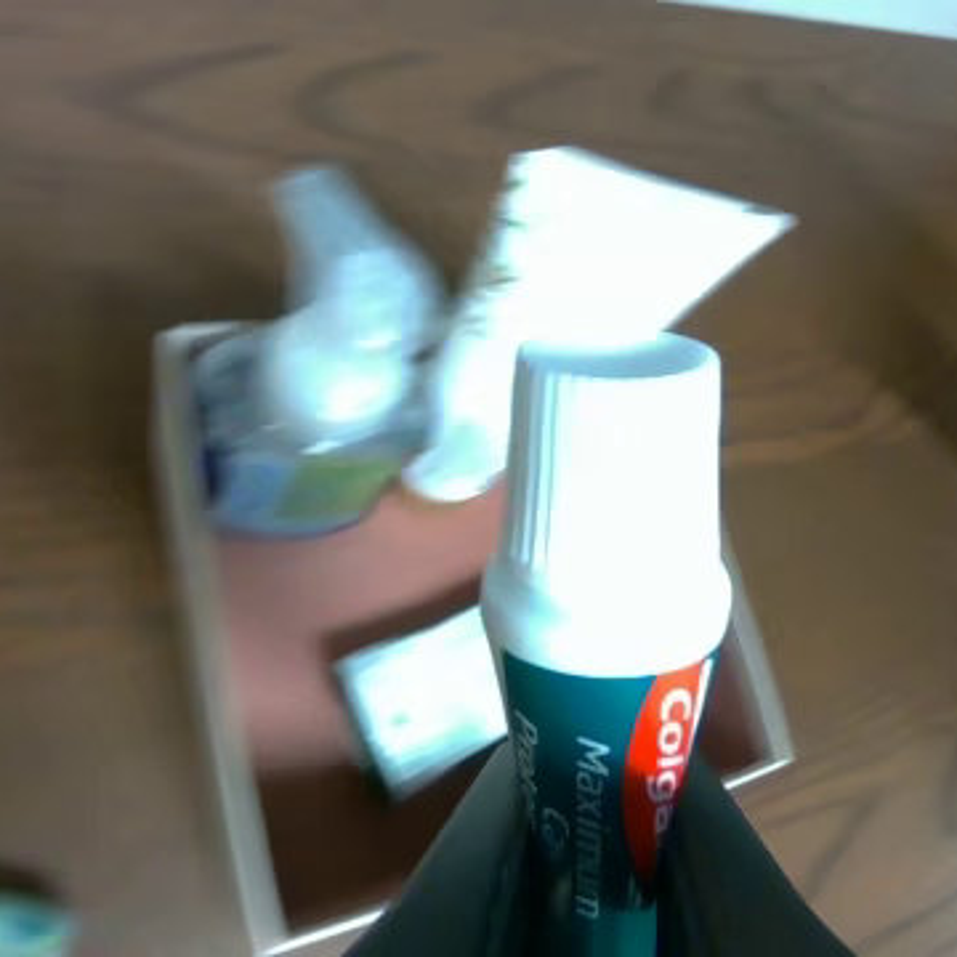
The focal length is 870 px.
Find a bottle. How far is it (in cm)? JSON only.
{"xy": [604, 580], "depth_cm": 6.5}
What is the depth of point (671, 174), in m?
0.547
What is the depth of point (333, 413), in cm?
25.7
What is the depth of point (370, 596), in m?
0.367
